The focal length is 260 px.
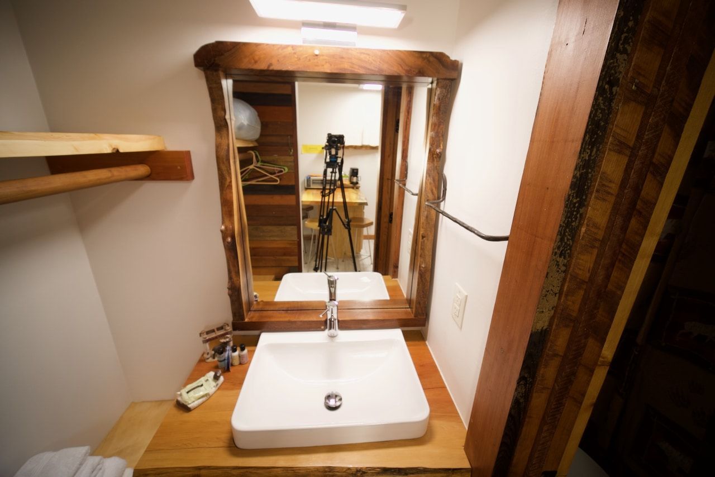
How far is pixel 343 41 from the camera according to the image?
0.78m

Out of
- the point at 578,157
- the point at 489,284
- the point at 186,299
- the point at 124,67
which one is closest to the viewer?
the point at 578,157

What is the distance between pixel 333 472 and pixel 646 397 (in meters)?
1.07

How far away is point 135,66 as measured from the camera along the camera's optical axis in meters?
0.79

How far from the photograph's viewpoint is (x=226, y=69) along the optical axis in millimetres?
771

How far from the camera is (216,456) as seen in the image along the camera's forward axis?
67 centimetres

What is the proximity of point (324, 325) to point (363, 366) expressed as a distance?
0.21 m

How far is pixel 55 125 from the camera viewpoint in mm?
815

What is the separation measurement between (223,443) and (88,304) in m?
0.76

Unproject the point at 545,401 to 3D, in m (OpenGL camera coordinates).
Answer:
(0.36, -0.31, -0.49)

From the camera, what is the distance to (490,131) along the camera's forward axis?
0.62m

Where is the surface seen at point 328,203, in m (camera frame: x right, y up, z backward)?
(-0.11, 0.14, -1.03)

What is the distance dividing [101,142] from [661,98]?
1.12 m

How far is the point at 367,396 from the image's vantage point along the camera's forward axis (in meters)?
0.86

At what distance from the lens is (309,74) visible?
80 cm

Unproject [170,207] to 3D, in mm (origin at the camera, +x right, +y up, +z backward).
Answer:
(-665, 110, -918)

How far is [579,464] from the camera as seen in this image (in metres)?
1.00

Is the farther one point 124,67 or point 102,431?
point 102,431

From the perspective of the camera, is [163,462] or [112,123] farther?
[112,123]

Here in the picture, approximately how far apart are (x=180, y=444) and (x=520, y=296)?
0.92 metres

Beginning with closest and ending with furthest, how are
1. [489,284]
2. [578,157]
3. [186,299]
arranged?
[578,157]
[489,284]
[186,299]

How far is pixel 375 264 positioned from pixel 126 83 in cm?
104

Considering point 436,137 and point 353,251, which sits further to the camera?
point 353,251
